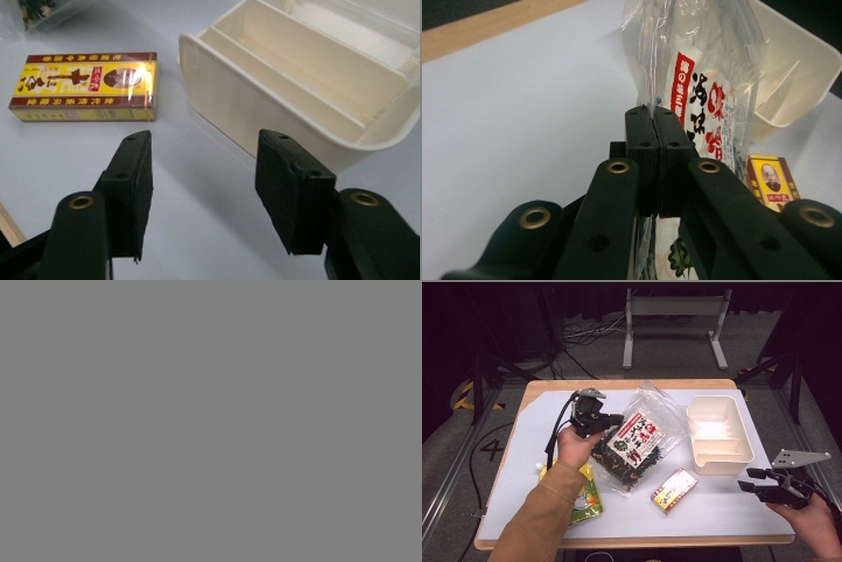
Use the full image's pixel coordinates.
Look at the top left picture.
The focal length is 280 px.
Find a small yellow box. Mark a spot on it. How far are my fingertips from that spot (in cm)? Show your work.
Where the fingertips would meet: at (203, 148), depth ≈ 11.2 cm
Small yellow box: at (85, 85), depth ≈ 23.4 cm
Forward = object depth - fingertip depth = 23.4 - 11.2 = 12.2 cm
Right of the fingertips ≈ -8.9 cm
Down from the fingertips ≈ -4.6 cm
Distance = √(forward² + right² + down²) = √(12.2² + (-8.9)² + (-4.6)²) = 15.8 cm
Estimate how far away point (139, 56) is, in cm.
24.7
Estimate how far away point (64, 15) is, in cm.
30.9
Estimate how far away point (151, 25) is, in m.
0.300
